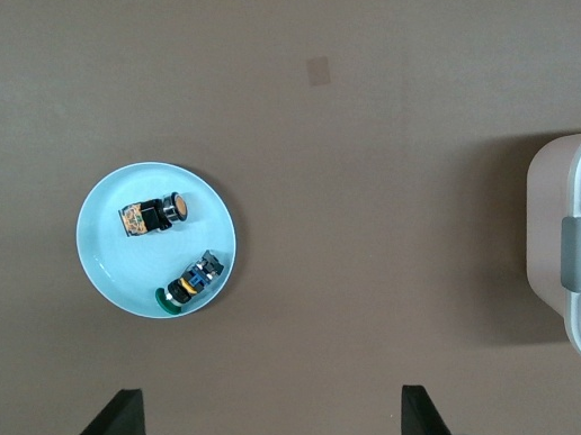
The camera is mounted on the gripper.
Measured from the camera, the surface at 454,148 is 49.8 cm away.
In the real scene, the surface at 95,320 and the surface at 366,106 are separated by 42.1 cm, point to point.
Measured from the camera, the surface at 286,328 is 53.7 cm away.
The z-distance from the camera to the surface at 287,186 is 51.2 cm.
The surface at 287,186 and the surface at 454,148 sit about 19.7 cm from each other.
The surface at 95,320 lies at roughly 54.7 cm from the camera.
